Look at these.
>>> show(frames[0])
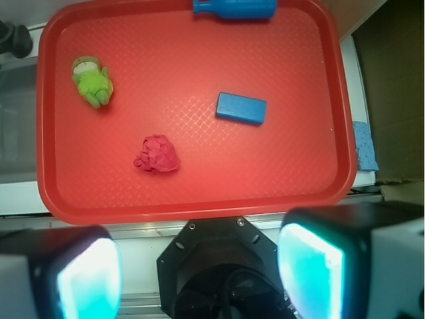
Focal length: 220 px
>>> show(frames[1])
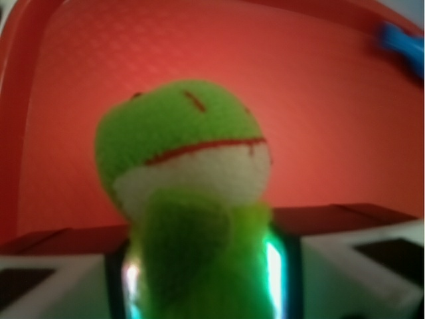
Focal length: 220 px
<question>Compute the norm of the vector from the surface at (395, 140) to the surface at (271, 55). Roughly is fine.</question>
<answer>10 cm</answer>
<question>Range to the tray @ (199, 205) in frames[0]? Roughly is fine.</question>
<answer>27 cm</answer>
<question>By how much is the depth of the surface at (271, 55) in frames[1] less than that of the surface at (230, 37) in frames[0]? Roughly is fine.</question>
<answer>17 cm</answer>
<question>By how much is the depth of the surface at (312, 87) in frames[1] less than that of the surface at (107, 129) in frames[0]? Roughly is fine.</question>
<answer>15 cm</answer>
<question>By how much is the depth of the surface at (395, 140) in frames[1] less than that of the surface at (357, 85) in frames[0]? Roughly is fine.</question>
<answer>16 cm</answer>
